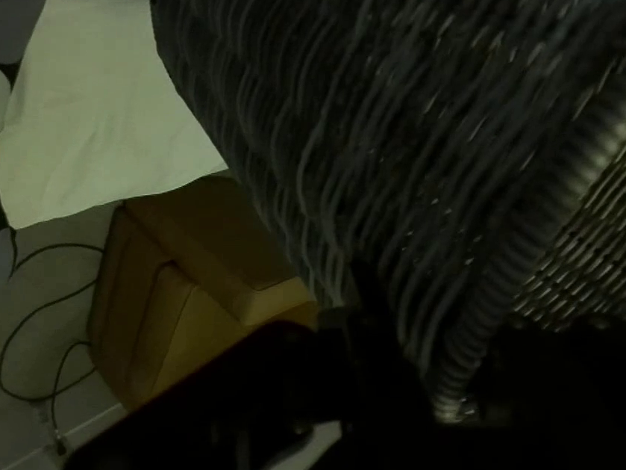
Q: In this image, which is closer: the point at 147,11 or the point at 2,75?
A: The point at 2,75.
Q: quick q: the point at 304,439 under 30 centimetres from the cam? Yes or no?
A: Yes.
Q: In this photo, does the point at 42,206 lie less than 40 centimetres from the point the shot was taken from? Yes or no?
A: No.
